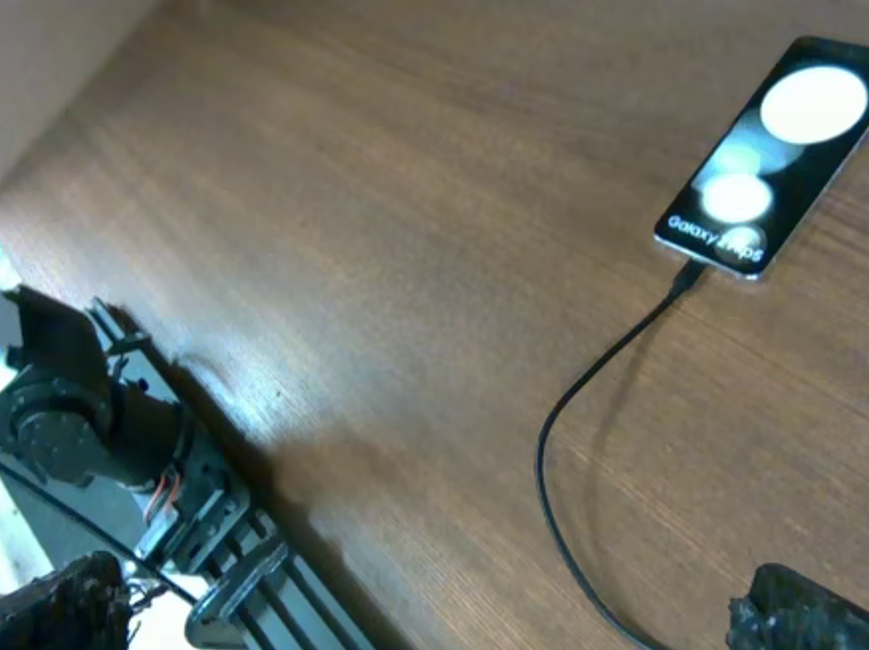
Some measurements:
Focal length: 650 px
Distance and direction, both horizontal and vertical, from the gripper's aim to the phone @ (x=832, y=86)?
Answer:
23.8 cm to the right and 5.8 cm up to line up with the phone.
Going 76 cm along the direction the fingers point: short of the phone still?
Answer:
no
